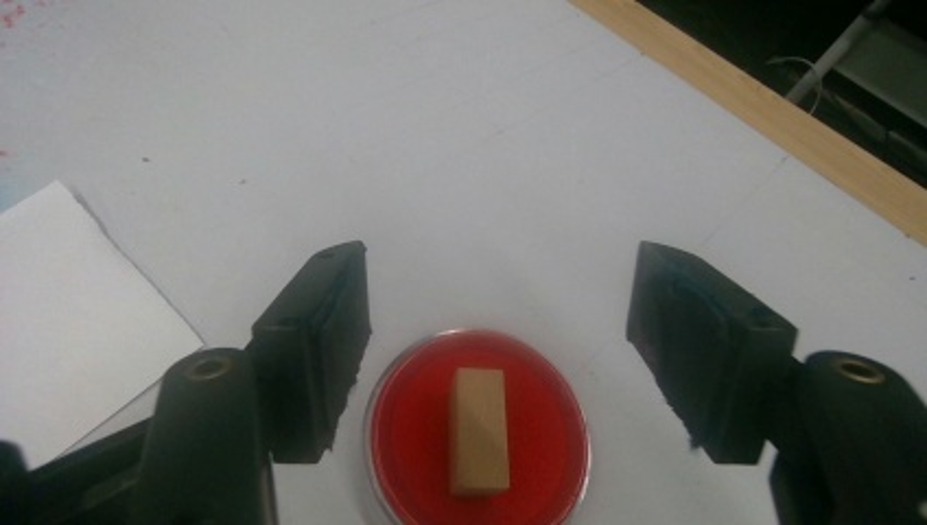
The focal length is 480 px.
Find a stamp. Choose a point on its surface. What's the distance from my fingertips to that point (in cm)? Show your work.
Where the fingertips would meet: at (500, 290), depth ≈ 11.2 cm
Stamp: at (477, 429), depth ≈ 13.9 cm
Forward = object depth - fingertip depth = 13.9 - 11.2 = 2.7 cm
Right of the fingertips ≈ -0.4 cm
Down from the fingertips ≈ 4.2 cm
Distance = √(forward² + right² + down²) = √(2.7² + (-0.4)² + 4.2²) = 5.0 cm
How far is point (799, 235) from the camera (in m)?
0.266
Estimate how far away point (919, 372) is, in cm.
22.8
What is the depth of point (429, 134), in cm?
25.8
